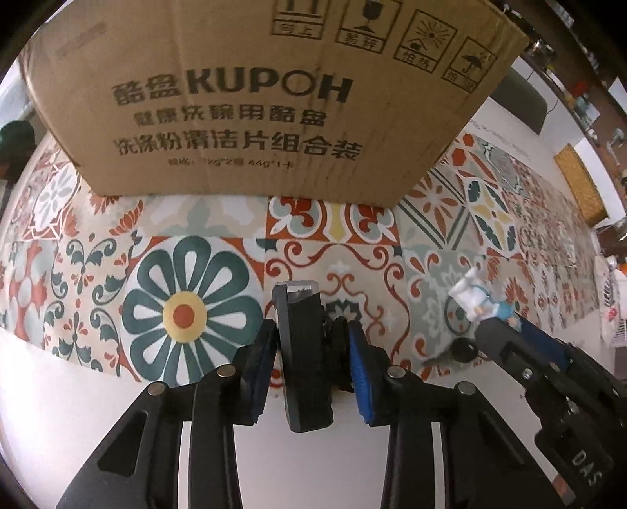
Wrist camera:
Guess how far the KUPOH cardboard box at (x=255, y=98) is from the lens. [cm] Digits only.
7.9
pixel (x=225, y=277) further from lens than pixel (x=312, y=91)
yes
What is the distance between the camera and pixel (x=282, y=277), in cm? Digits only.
14.0
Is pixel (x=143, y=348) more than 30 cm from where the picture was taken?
no
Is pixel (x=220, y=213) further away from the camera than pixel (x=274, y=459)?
yes
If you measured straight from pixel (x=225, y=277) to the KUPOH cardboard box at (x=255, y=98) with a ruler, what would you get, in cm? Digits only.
9.6
